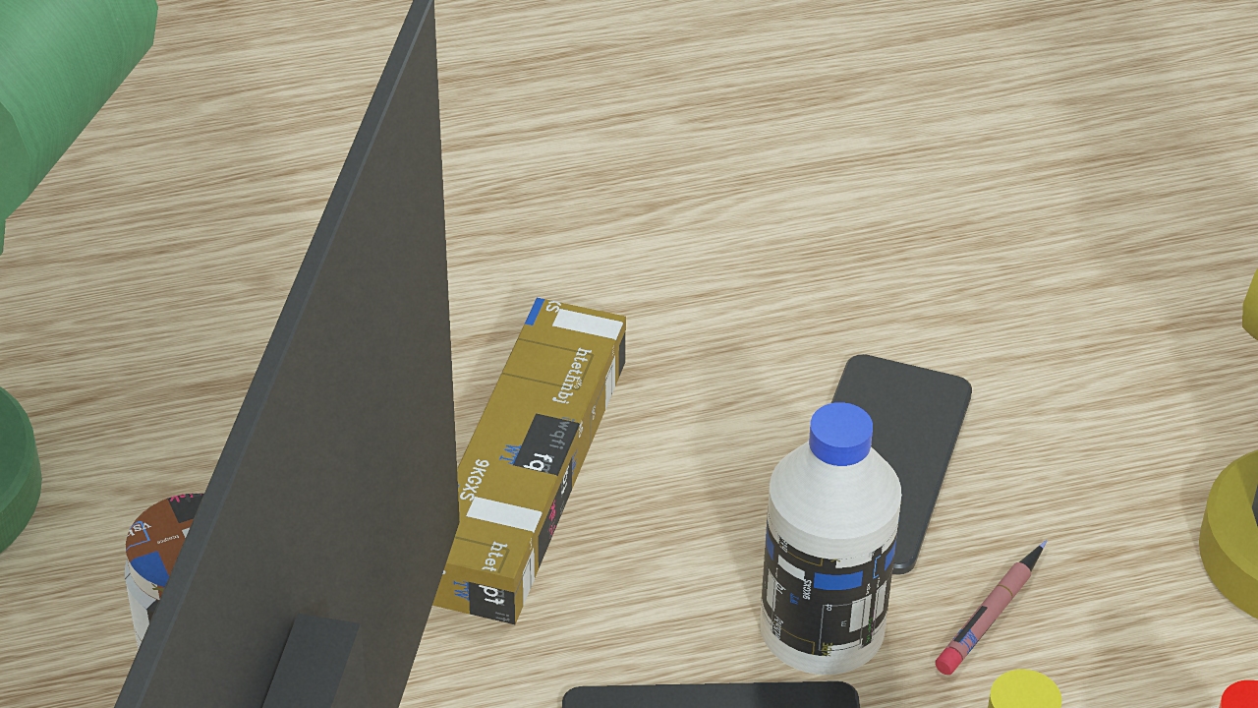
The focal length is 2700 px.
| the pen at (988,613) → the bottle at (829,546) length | 0.4 feet |
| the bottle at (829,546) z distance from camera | 4.3 feet |
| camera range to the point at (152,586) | 4.0 feet |
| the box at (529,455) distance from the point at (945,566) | 0.7 feet |
